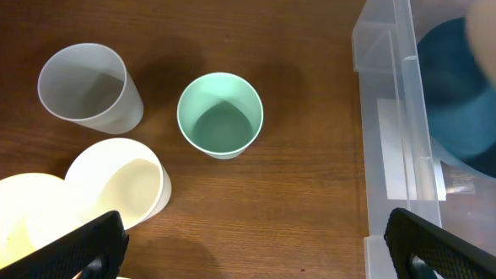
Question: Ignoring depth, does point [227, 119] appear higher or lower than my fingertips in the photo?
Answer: higher

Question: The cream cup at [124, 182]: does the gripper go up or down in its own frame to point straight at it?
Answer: down

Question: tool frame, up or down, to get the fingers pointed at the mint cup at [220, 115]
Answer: down

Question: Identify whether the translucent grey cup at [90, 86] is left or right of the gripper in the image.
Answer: left

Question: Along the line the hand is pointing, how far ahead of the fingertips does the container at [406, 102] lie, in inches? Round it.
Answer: 5in

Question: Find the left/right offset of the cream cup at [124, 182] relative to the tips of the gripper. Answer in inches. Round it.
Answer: left: 6in

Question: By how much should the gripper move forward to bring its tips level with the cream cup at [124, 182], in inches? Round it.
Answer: 7in

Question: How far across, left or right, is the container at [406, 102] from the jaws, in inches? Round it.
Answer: right: 5in

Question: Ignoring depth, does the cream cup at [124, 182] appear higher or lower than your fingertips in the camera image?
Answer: higher

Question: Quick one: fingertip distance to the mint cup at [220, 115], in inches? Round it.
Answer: 9in

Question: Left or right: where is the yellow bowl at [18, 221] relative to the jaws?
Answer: left

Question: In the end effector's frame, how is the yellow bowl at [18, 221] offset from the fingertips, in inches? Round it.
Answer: left: 10in; down: 5in; forward: 5in

